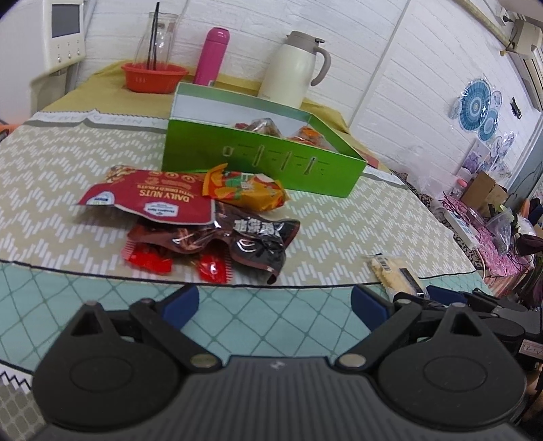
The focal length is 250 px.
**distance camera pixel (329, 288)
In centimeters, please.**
23.3 cm

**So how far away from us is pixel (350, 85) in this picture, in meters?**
0.775 m

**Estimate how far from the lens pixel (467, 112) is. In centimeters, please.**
94.8 cm

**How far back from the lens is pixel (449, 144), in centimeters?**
106.6 cm

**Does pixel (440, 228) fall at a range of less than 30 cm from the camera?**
no

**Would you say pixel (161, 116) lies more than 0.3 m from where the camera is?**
yes

